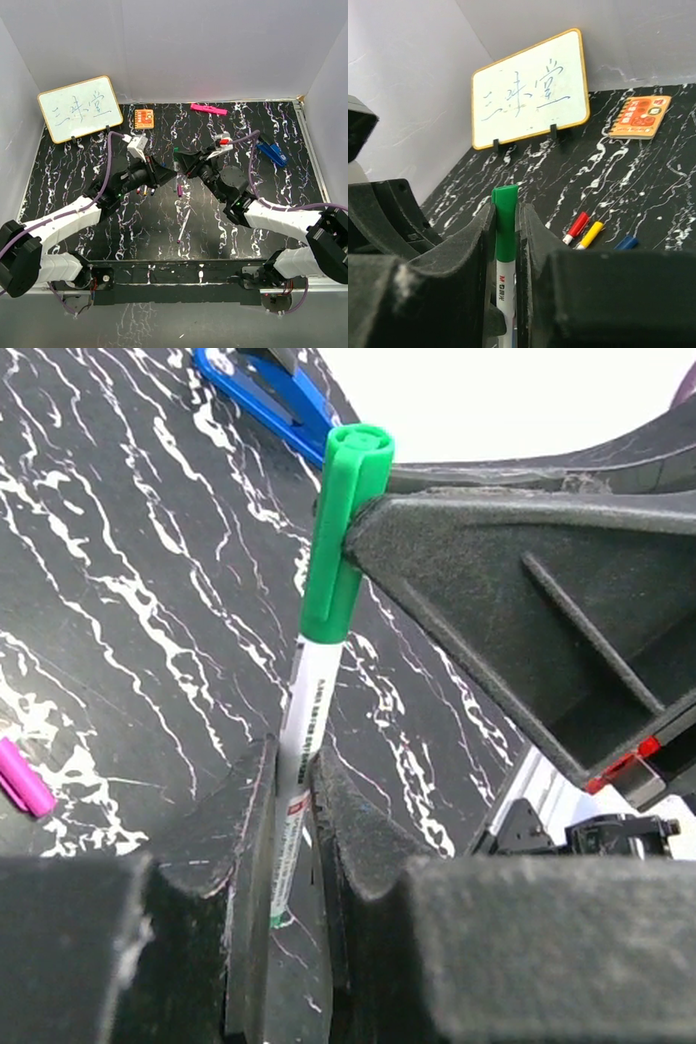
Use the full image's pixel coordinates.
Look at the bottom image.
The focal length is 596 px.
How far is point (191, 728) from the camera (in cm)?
36.4
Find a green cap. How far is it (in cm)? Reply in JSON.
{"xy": [345, 522], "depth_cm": 10.7}
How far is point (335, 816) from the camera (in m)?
0.097
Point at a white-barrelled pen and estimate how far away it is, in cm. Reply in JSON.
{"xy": [308, 715], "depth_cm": 13.3}
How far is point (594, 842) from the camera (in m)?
0.442
